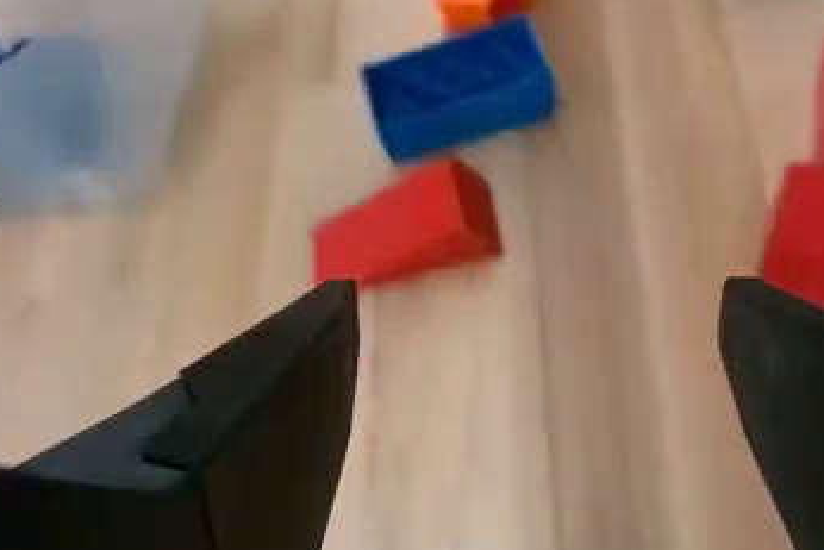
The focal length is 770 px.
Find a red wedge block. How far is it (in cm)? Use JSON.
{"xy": [420, 227], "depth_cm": 24.5}
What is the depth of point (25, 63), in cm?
23.5
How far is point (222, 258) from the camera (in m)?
0.27
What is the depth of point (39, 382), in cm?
25.9
